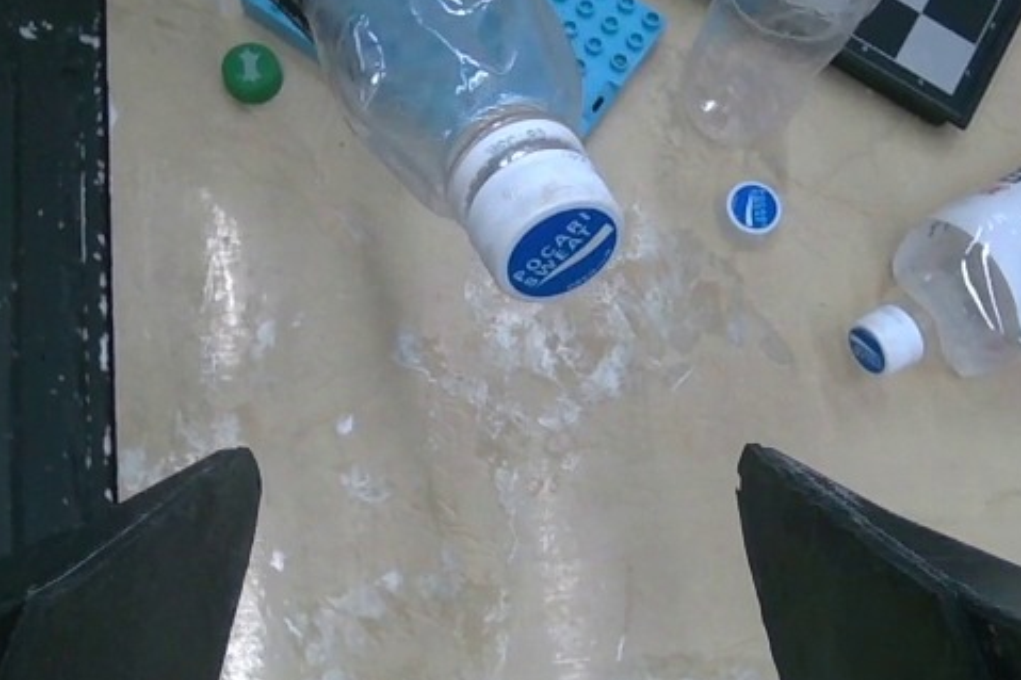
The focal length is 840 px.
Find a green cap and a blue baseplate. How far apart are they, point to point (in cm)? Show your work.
Green cap: pixel (254, 75), depth: about 42.4 cm
Blue baseplate: pixel (612, 28), depth: about 43.7 cm
Gap across the image: about 18.6 cm
Depth gap = 43.7 - 42.4 = 1.3 cm
Straight-line distance = sqrt(gap across the image^2 + depth gap^2) = sqrt(18.6^2 + 1.3^2) = 18.6 cm
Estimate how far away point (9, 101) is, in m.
0.417
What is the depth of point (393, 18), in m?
0.184
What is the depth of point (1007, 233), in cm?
37.7
